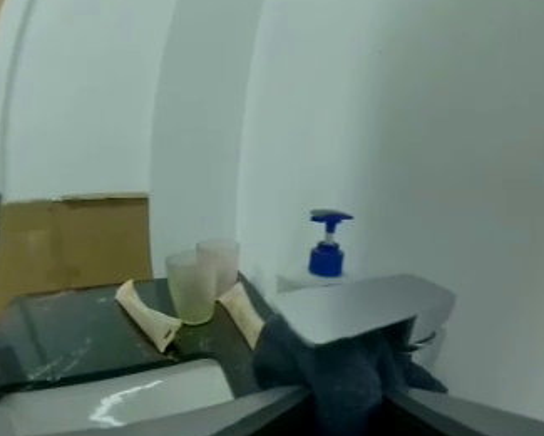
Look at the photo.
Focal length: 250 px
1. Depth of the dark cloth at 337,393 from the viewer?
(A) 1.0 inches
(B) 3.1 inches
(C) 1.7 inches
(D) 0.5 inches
(B)
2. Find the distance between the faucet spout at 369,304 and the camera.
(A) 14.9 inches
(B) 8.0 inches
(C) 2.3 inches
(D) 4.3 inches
(D)
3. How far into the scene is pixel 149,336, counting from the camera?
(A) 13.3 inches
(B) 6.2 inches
(A)
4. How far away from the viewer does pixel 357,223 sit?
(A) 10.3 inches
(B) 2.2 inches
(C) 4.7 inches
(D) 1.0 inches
(A)
